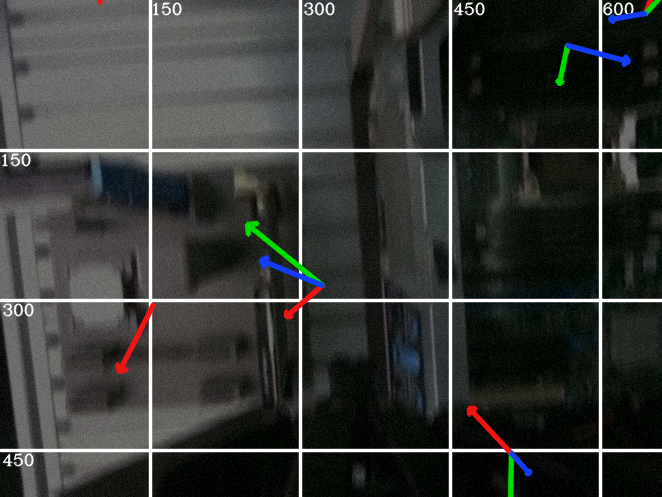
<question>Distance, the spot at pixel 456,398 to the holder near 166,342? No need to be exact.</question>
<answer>approximately 26 cm</answer>
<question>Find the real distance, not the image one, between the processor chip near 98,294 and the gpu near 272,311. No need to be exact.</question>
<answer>approximately 16 cm</answer>
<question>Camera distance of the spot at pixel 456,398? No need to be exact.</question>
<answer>approximately 20 cm</answer>
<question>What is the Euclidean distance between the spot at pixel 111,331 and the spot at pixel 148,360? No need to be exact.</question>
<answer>approximately 4 cm</answer>
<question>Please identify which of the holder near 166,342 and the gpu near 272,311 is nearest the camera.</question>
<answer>the gpu</answer>
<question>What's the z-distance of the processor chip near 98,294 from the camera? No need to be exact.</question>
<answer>approximately 34 cm</answer>
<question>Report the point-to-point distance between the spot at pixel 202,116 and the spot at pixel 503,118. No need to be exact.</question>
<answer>approximately 26 cm</answer>
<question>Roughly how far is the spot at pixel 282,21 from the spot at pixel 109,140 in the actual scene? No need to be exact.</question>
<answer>approximately 18 cm</answer>
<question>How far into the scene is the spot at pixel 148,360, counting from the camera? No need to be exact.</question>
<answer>approximately 33 cm</answer>
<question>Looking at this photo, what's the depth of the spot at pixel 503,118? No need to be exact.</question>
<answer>approximately 34 cm</answer>
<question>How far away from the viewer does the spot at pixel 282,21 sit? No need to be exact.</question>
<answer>approximately 35 cm</answer>
